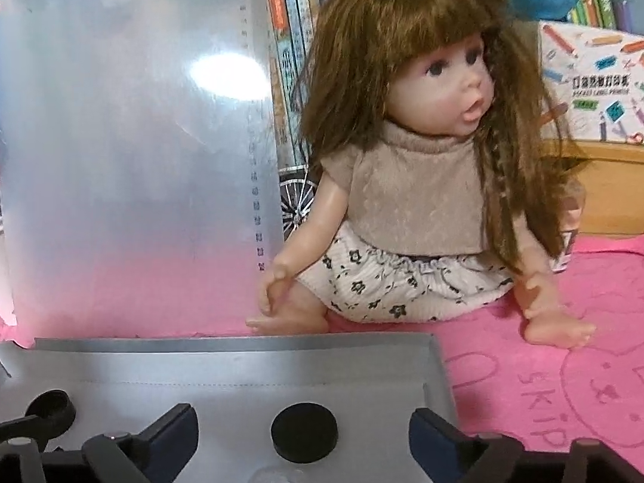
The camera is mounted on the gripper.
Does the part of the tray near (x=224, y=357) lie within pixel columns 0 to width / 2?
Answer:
yes
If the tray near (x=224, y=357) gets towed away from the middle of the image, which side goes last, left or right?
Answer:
right
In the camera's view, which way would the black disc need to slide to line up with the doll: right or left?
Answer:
right
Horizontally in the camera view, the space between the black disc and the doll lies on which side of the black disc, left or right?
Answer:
right
